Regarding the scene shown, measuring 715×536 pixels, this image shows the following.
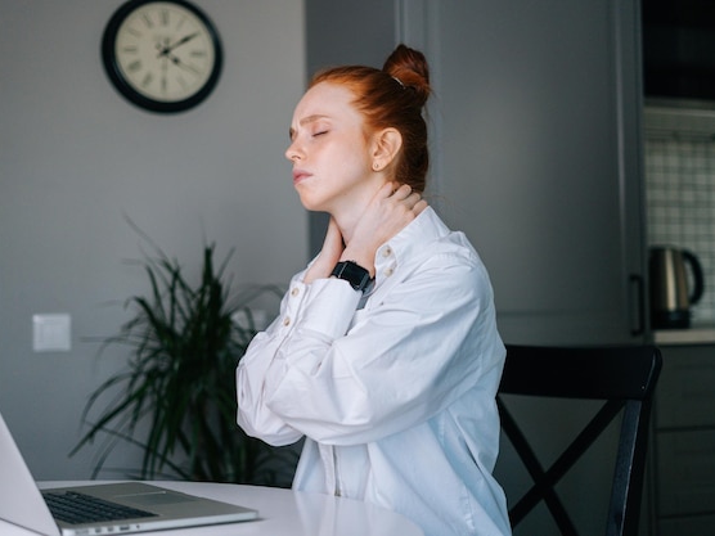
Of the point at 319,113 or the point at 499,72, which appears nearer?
the point at 319,113

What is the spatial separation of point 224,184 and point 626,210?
127cm

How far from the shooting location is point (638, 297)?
128 inches

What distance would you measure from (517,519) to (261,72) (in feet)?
6.74

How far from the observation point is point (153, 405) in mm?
2982

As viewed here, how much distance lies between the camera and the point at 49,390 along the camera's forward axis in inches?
123

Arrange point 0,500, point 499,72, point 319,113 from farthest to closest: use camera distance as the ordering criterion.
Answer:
1. point 499,72
2. point 319,113
3. point 0,500

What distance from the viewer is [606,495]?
3178 millimetres

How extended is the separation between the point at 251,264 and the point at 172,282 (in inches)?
15.9

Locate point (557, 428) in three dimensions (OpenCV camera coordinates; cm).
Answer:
(60, 48, 312)

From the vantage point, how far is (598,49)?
323 centimetres

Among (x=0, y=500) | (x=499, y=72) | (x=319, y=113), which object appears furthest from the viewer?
(x=499, y=72)

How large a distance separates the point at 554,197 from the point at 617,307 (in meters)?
0.40

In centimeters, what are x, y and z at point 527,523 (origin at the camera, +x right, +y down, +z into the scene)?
(49, 73, 300)

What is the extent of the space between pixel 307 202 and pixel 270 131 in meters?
1.76

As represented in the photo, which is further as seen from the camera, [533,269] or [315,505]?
[533,269]

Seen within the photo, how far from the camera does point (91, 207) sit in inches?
126

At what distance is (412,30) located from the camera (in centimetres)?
293

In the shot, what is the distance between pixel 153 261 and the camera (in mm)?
3241

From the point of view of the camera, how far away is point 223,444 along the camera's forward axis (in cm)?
300

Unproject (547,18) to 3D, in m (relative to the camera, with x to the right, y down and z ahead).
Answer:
(0.57, -0.75, 3.15)

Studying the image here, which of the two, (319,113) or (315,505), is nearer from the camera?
(315,505)

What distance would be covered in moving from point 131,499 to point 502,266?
1874 mm
